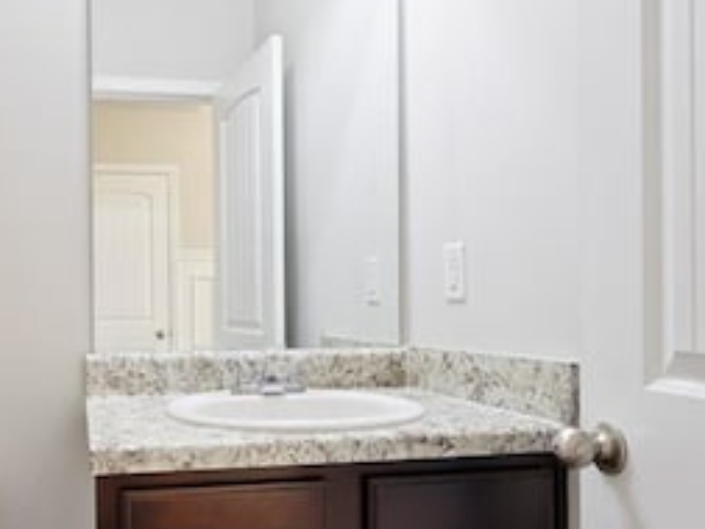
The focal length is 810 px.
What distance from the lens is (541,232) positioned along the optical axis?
1.45 metres

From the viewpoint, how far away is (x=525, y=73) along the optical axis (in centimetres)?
150

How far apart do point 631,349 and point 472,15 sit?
0.97 metres

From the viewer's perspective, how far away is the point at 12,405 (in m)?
1.59

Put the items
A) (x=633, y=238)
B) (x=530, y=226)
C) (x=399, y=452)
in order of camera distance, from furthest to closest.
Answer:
(x=530, y=226), (x=399, y=452), (x=633, y=238)

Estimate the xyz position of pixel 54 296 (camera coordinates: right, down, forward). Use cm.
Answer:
(-64, 7, 163)

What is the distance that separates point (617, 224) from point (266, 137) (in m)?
1.08

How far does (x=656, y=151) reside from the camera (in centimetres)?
87

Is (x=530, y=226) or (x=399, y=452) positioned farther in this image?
(x=530, y=226)

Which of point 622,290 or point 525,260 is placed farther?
point 525,260

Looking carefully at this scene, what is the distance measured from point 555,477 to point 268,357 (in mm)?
685

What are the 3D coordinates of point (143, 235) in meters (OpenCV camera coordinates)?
(-0.46, -0.06, 1.72)

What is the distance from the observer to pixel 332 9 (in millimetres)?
1932

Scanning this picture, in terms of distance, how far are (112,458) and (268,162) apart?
96cm

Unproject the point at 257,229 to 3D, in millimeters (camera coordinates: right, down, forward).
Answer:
(-226, -77, 1845)

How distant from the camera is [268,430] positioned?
127cm

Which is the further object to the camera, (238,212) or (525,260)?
(238,212)

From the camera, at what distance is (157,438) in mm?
1148

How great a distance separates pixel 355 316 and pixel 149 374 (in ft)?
1.63

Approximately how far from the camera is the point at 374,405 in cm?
157

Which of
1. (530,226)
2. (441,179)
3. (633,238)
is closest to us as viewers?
(633,238)

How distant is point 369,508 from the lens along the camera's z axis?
121 cm

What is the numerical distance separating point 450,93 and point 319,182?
36 centimetres
